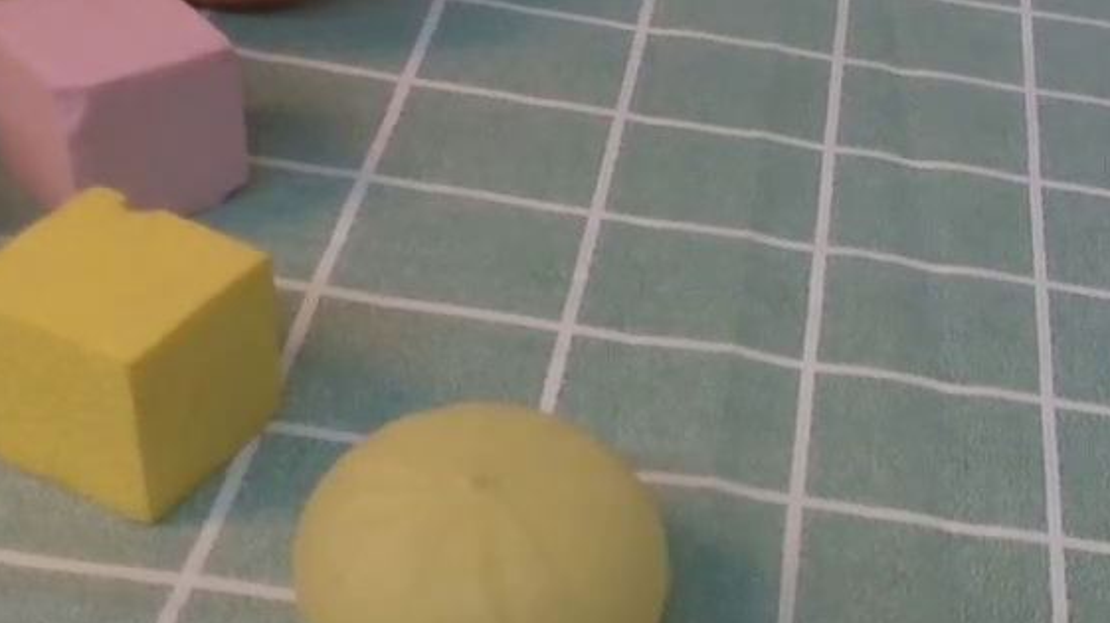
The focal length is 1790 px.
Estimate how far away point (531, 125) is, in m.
0.400
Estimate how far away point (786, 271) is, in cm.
37.4
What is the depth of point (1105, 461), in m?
0.344
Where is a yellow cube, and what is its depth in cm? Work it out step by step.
Position in the image: (115, 313)
Edges: (55, 481), (174, 216)
Size in the image = √((174 - 55)² + (481 - 216)²) = 290 px
Physical size ≈ 4.8 cm
Depth = focal length × physical size / size in the image = 1790 × 4.8 / 290 = 29.6 cm
